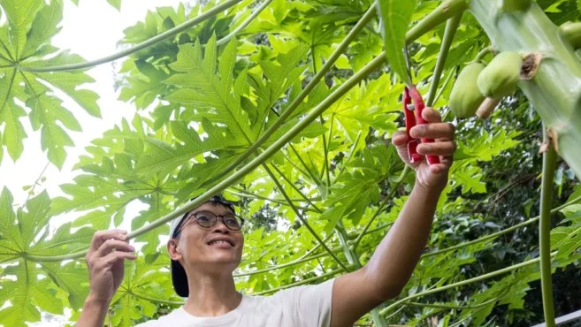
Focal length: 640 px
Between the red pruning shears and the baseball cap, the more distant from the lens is the baseball cap.
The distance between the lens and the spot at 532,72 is 59.4 centimeters.
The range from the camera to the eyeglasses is 139.2 centimeters.
